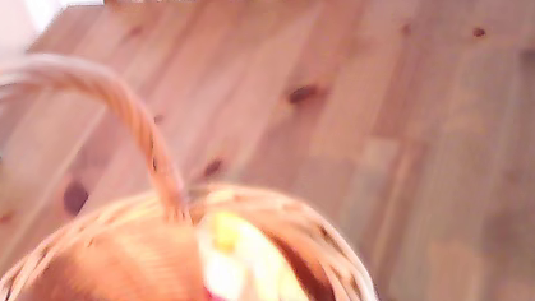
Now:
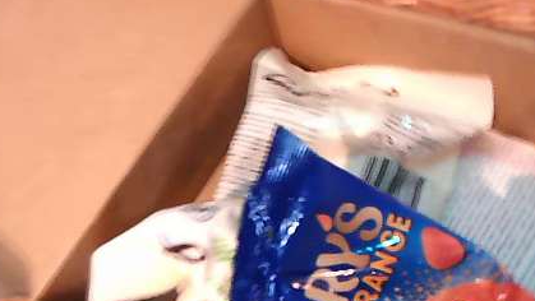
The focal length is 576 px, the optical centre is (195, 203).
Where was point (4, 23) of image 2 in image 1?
out of view
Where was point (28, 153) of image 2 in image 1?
out of view
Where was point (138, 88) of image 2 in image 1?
out of view
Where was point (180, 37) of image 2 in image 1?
out of view
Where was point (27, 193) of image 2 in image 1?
out of view
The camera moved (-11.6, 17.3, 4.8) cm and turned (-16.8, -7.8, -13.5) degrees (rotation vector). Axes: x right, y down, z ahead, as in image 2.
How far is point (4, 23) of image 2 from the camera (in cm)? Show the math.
In image 1: out of view, so can't triangulate
Depth by eye ≈ 32.4 cm
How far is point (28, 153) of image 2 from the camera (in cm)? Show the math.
In image 1: out of view, so can't triangulate
Depth by eye ≈ 27.8 cm
